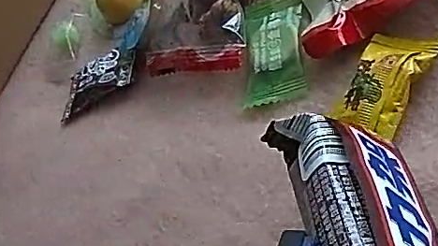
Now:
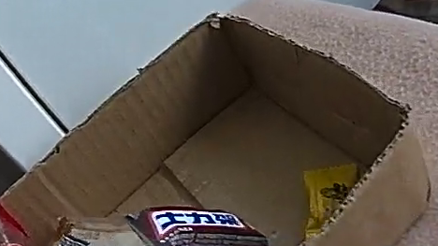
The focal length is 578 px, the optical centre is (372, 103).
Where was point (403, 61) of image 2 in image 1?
out of view
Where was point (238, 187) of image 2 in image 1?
out of view
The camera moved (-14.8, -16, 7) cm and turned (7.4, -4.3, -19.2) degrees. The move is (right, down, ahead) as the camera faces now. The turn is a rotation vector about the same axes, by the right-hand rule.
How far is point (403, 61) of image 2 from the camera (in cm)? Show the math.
Same point in image 1: out of view, so can't triangulate
Estimated depth: about 35.6 cm
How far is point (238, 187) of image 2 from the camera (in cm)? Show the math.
Same point in image 1: out of view, so can't triangulate
Estimated depth: about 31.8 cm
